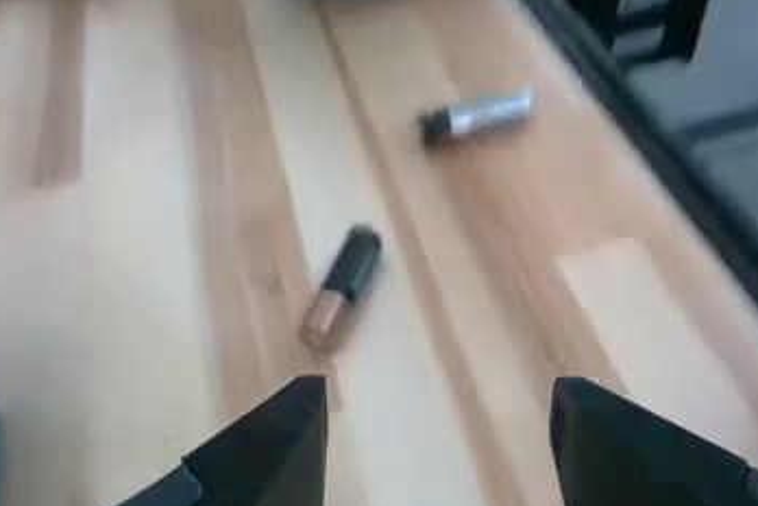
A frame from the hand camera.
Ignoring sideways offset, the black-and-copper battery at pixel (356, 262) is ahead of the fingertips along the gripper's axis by 14.5cm.
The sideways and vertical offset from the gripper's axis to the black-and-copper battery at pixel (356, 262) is 1.9cm to the left and 2.3cm down.
